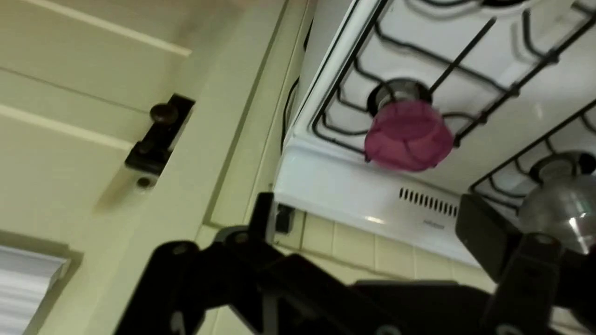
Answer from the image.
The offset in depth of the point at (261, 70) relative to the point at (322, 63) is 313 millimetres.
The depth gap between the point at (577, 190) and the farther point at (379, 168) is 186 millimetres.
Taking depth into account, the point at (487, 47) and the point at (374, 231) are 351 millimetres apart.
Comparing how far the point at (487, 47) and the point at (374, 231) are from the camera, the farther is the point at (374, 231).
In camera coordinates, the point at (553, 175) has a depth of 542 millimetres.
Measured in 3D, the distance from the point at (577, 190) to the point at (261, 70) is 650 millimetres.
